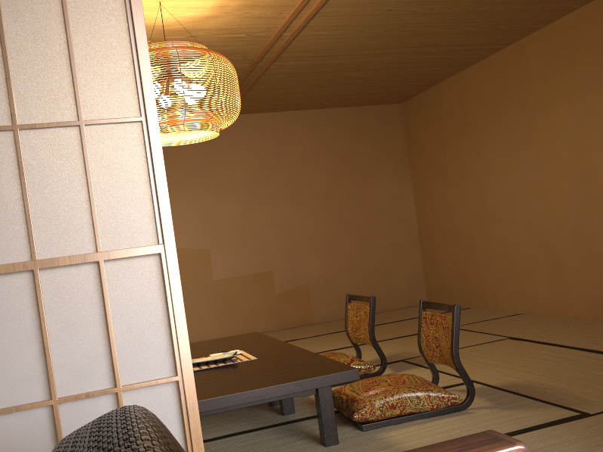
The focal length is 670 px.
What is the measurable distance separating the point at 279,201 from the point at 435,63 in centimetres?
237

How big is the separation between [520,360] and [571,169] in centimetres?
197

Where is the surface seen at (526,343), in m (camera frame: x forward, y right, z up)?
(4.94, 1.68, -0.87)

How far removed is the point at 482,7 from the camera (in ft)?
16.3

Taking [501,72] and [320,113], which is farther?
[320,113]

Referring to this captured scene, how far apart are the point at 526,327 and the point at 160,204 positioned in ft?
15.6

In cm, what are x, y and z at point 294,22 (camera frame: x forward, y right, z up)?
(477, -5, 142)

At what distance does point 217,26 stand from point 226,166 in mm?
3077

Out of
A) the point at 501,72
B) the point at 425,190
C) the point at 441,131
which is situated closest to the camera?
the point at 501,72

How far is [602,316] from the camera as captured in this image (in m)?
5.41

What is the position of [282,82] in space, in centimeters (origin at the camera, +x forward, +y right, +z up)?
(648, -18, 136)

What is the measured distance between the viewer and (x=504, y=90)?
6.34m

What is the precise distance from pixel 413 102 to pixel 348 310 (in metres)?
3.91

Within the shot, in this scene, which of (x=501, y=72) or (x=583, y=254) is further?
(x=501, y=72)

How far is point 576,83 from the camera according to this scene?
214 inches

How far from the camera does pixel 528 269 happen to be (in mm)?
6279

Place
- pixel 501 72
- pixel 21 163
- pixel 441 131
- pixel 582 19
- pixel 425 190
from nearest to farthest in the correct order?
pixel 21 163, pixel 582 19, pixel 501 72, pixel 441 131, pixel 425 190

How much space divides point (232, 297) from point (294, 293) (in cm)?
73

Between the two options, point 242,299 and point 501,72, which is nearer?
point 501,72

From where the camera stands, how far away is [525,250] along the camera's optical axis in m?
6.29

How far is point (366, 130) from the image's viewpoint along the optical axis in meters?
8.17

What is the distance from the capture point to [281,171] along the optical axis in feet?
25.6

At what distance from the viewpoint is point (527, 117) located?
6.06 m
